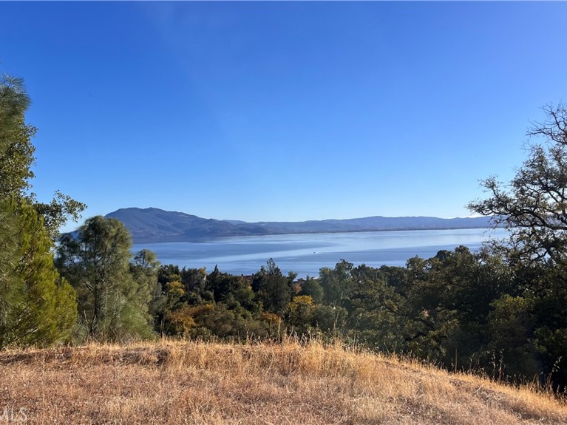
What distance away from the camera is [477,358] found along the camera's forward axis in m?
10.0

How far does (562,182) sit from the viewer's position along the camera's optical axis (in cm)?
1199

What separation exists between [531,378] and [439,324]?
637cm

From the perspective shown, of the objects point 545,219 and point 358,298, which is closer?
point 545,219

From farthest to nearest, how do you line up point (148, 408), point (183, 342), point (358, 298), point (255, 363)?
point (358, 298) > point (183, 342) > point (255, 363) > point (148, 408)

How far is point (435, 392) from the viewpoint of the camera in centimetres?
443

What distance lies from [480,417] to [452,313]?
1156 centimetres

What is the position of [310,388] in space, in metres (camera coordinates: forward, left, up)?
(4.47, -0.30, -1.89)

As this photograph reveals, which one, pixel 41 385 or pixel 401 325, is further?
pixel 401 325

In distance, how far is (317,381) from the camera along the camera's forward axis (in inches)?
188

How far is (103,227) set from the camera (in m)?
18.2

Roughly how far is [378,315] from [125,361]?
45.6 feet

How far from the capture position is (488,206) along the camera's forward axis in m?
13.4

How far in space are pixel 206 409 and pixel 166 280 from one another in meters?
44.4

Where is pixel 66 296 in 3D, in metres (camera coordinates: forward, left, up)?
(11.67, 5.81, -2.25)

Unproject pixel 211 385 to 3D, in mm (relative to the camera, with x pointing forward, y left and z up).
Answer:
(4588, 767, -1878)

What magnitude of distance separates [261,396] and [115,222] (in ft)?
52.8

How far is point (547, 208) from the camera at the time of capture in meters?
12.5

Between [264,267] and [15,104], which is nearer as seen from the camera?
[15,104]

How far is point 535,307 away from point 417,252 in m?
42.3

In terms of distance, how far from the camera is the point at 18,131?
18.8ft

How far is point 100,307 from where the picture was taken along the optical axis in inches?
657

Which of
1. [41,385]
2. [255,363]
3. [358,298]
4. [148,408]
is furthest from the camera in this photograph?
[358,298]
